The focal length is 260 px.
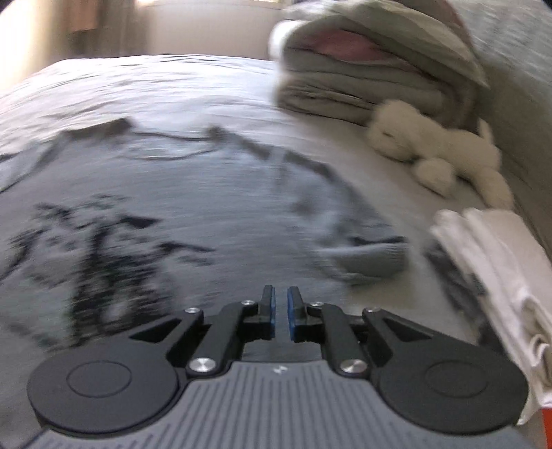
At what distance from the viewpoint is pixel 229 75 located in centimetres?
74.5

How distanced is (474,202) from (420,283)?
0.896 feet

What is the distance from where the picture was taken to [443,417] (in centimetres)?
3.3

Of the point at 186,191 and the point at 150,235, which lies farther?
the point at 186,191

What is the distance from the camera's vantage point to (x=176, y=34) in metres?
1.697

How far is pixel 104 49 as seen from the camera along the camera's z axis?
1.566 meters

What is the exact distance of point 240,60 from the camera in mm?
1060

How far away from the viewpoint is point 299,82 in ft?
1.645

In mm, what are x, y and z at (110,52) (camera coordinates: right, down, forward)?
(-1576, -1680, 1605)

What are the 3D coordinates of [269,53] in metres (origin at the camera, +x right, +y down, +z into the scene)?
(-0.066, -1.560, 1.892)

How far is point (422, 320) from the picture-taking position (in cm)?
19.2

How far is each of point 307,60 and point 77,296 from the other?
22.74 inches

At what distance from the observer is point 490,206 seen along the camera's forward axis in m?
0.349

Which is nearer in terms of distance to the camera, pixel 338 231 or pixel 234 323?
pixel 234 323

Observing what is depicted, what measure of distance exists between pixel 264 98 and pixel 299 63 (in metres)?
0.127

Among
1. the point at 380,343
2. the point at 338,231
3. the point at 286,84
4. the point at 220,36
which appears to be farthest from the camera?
the point at 220,36

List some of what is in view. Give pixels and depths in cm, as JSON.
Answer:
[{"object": "fluffy white toy", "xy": [431, 148], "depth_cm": 37.4}]

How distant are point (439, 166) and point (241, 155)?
323 millimetres
